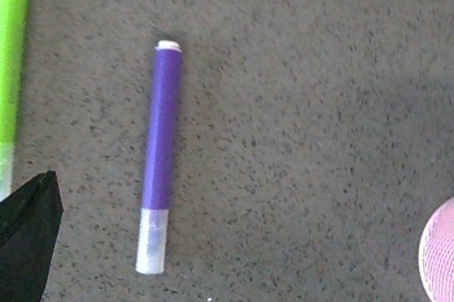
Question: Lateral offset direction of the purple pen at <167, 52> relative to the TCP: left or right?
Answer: left

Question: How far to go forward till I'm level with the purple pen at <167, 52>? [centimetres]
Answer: 19.6

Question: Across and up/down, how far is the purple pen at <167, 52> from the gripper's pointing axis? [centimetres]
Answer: left by 3.7 / down by 6.6

